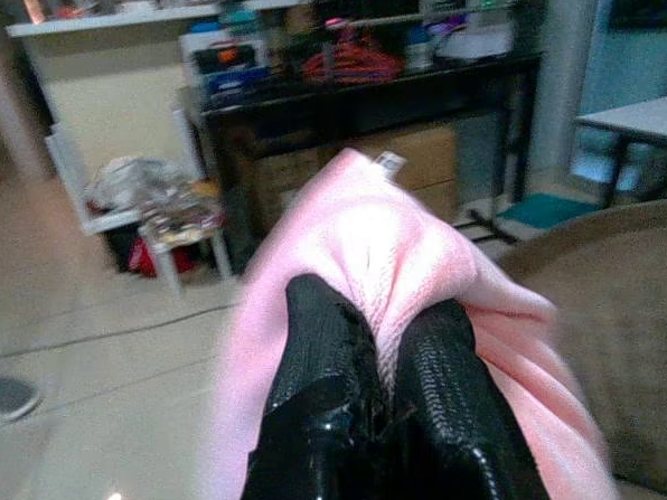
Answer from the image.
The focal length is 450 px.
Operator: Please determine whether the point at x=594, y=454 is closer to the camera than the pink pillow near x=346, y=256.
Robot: No
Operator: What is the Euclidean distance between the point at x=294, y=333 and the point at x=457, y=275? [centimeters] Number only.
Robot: 3.4
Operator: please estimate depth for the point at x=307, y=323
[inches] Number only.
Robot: 2.8
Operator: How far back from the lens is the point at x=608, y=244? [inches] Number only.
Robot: 22.0
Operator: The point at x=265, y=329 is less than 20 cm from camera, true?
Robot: Yes
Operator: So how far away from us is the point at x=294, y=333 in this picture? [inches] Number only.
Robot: 2.9
